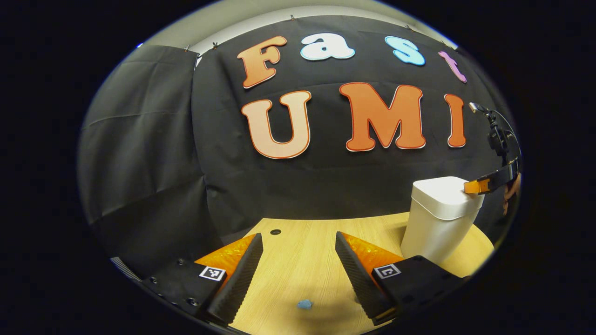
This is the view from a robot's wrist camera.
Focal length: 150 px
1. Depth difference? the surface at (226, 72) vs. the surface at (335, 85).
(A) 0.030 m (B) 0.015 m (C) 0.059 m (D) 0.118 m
D
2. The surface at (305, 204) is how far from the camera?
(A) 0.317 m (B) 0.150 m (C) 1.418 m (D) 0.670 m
D
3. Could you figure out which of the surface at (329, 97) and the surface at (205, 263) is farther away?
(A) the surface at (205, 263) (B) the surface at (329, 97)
B
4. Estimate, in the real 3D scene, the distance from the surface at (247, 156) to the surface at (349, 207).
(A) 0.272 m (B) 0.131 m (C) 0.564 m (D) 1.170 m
C
